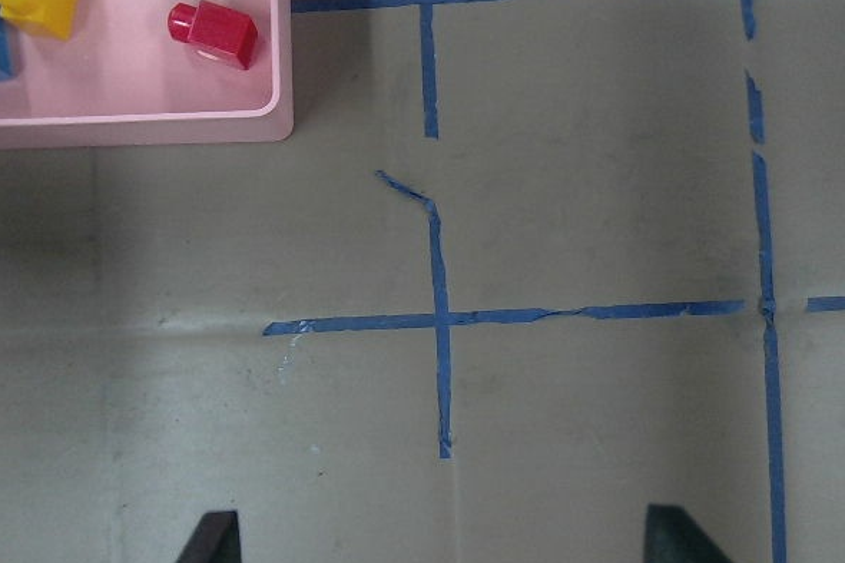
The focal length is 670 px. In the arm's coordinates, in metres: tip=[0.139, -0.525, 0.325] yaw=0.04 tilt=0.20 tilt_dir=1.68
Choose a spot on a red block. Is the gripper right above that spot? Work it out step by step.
Red block: pixel (219, 32)
Spot straight below the gripper: (416, 400)
Error right in the image ≈ -0.130 m
Error up in the image ≈ 0.260 m
Image right, in the arm's axes = (cos(yaw), sin(yaw)) = (cos(0.04), sin(0.04)) = (0.999, 0.040)
Image up, in the arm's axes = (-sin(yaw), cos(yaw)) = (-0.040, 0.999)
Move = error right × image right + error up × image up = -0.130 × (0.999, 0.040) + 0.260 × (-0.040, 0.999) = (-0.140, 0.255) m
New position = tip + move = (0.139, -0.525) + (-0.140, 0.255) = (-0.001, -0.270) m
Length of the move = √((-0.140)² + 0.255²) = 0.291 m
Lined up (within 0.02 m)? 0.291 ≥ 0.02, so no
